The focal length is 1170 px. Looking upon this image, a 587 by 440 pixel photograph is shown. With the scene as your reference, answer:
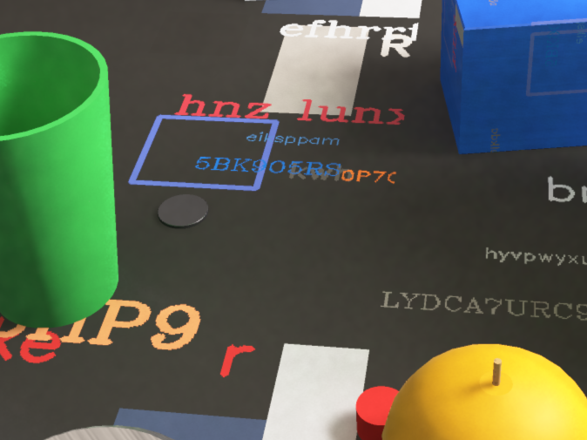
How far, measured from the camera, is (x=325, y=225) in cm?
55.0

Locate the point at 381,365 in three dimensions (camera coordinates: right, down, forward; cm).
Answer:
(3.6, 5.9, 47.9)

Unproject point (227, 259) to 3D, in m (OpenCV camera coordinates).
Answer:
(-0.030, 0.018, 0.535)

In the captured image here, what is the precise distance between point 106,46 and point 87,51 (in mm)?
215

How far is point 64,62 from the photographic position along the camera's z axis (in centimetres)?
49.2

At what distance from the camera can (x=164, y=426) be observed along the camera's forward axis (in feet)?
1.511

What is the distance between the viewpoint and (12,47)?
49.2cm

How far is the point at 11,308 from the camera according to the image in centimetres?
50.3

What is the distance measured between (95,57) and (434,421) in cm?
20.5

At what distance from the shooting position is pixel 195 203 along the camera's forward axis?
56.5cm

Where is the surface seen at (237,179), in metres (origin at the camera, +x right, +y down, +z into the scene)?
(-0.028, -0.020, 0.582)

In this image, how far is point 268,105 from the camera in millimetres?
631

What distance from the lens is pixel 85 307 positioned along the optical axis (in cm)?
50.7

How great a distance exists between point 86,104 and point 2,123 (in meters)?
0.078

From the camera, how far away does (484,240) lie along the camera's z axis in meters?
0.535

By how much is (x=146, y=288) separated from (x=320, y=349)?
87 millimetres
